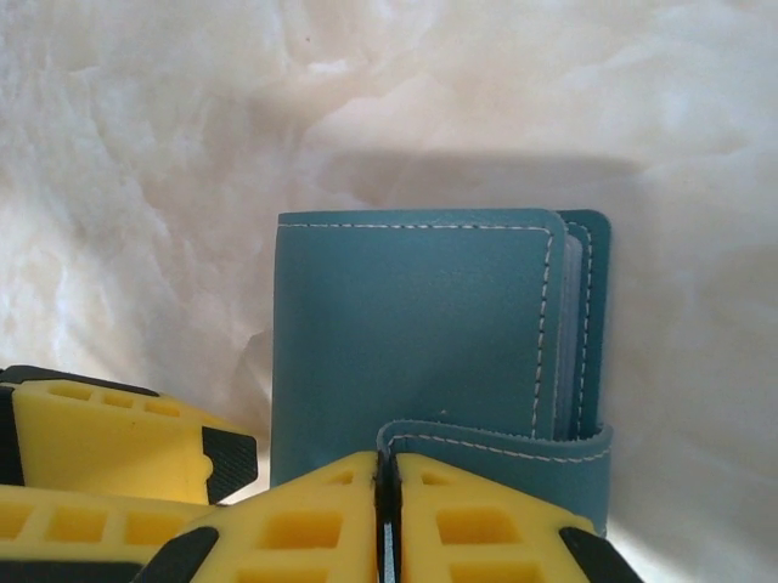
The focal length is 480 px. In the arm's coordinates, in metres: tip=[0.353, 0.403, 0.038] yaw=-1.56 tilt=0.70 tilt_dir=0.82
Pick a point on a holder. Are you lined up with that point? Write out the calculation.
Holder: at (413, 328)
Spot straight below the gripper: (450, 441)
Gap right in the image ≈ 0.002 m
Gap up in the image ≈ 0.029 m
Image right, in the arm's axes = (cos(yaw), sin(yaw)) = (cos(-1.56), sin(-1.56)) = (0.011, -1.000)
Image up, in the arm's axes = (-sin(yaw), cos(yaw)) = (1.000, 0.011)
Move = gap right · image right + gap up · image up = 0.002 · (0.011, -1.000) + 0.029 · (1.000, 0.011) = (0.029, -0.002) m
Goal = tip + move = (0.353, 0.403) + (0.029, -0.002) = (0.382, 0.401) m
Length of the move = √(0.029² + (-0.002)²) = 0.029 m
Lined up (within 0.02 m)? 0.029 ≥ 0.02, so no
